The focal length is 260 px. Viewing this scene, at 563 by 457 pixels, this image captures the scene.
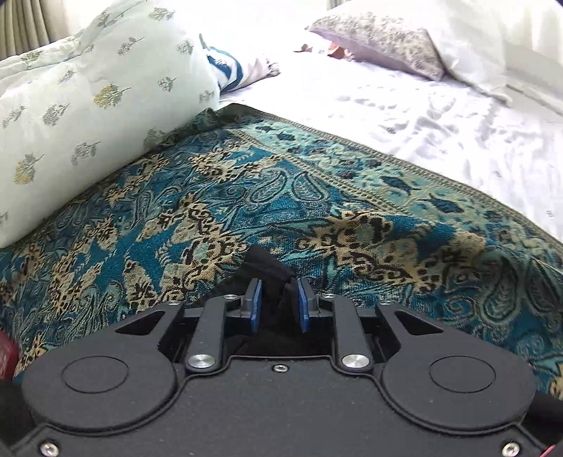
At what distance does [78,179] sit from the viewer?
29.6 centimetres

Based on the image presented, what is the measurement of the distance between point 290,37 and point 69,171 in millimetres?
1143

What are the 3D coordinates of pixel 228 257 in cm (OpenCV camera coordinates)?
(-4.0, 2.8, 20.1)

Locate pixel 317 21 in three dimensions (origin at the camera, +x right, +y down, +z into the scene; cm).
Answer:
(11.3, -59.7, 61.3)

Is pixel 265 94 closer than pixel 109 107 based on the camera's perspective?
No

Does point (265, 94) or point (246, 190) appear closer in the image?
point (246, 190)

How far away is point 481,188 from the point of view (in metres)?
0.214

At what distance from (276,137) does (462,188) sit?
23.5 centimetres

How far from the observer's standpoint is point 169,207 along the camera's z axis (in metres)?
0.252

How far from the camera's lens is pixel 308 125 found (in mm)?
357

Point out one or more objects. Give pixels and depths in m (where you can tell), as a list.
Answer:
- teal paisley throw [317,197]: 0.233 m
- patterned shawl [352,197]: 0.226 m
- pants [266,267]

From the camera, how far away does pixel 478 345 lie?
54 millimetres

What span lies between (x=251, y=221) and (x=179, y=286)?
0.082m

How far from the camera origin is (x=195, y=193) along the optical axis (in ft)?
0.858

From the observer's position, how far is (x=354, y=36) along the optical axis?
0.580 m

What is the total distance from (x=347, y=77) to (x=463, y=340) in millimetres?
607

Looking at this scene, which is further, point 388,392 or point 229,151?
point 229,151

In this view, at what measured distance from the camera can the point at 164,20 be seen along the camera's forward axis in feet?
1.058
